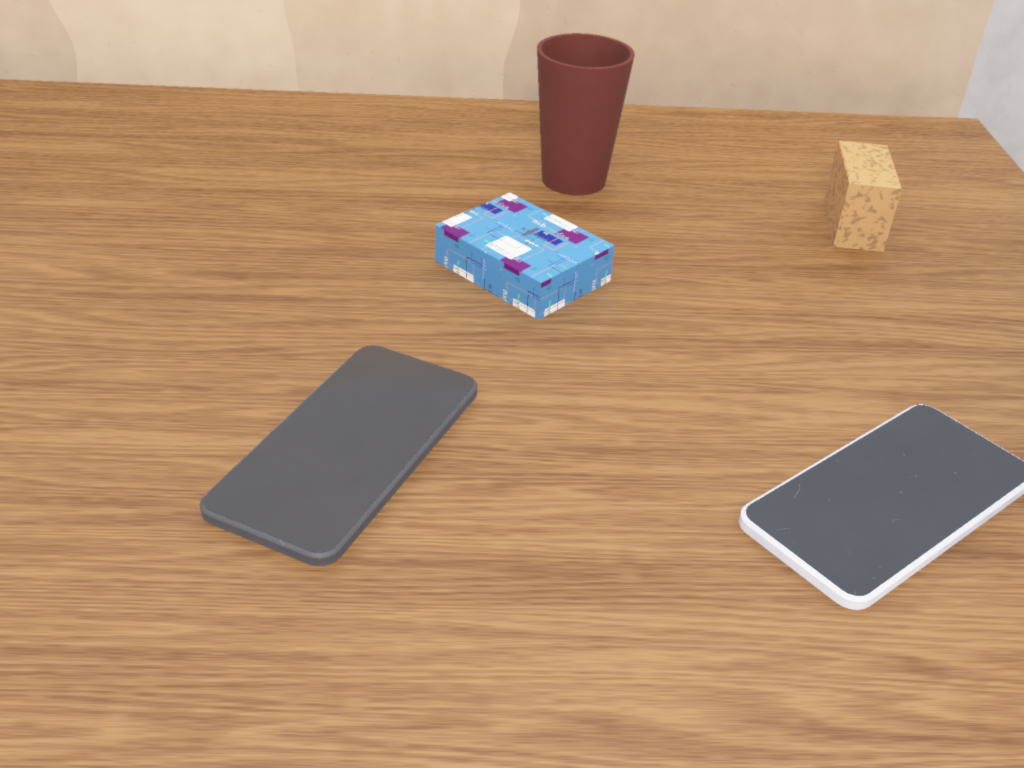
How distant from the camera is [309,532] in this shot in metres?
0.502

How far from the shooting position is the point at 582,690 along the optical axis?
450 mm

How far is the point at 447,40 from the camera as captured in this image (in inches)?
37.79

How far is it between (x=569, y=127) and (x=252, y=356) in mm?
281

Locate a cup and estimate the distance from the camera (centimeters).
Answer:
[580, 108], 74.9 centimeters

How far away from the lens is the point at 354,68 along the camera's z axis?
973 millimetres

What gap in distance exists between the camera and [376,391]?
0.587 m

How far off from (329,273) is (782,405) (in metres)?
0.288

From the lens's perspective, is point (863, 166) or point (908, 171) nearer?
point (863, 166)

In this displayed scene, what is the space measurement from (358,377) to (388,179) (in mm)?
250

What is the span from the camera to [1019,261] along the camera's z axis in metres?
0.752

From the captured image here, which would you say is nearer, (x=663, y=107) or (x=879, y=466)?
(x=879, y=466)

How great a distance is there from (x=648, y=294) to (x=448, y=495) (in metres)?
0.223

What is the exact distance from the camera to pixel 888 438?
1.895 ft

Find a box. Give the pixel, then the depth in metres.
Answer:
(523, 254), 0.671 metres

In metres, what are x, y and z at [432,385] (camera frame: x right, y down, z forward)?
(-0.043, 0.001, 0.594)

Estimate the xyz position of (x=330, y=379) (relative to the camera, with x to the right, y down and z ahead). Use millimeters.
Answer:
(-97, -2, 594)

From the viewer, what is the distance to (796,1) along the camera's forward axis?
3.103 feet

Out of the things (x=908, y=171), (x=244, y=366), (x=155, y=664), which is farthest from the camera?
(x=908, y=171)
